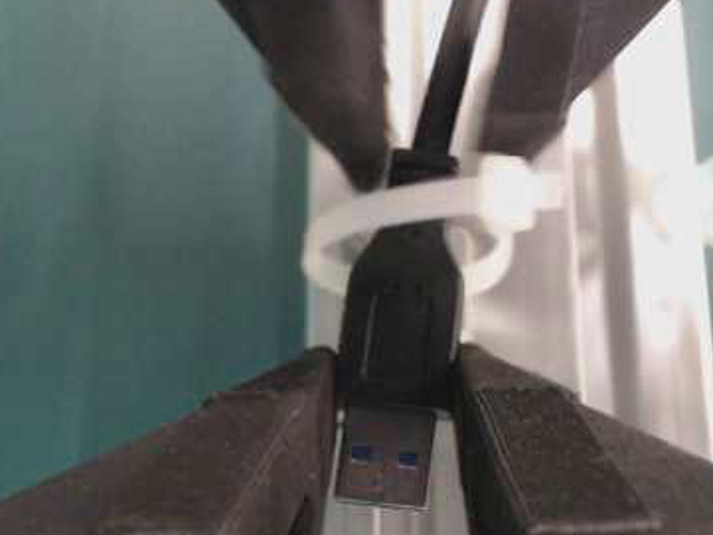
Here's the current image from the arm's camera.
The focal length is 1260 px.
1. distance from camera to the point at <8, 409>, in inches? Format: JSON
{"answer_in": 8.5}
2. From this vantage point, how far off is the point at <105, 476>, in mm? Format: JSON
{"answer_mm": 98}
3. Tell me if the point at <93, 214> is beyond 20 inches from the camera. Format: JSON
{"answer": false}
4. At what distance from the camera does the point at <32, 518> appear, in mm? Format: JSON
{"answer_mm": 89}
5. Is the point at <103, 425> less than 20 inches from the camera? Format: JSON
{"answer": true}
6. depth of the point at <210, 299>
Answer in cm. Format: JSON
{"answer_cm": 21.9}
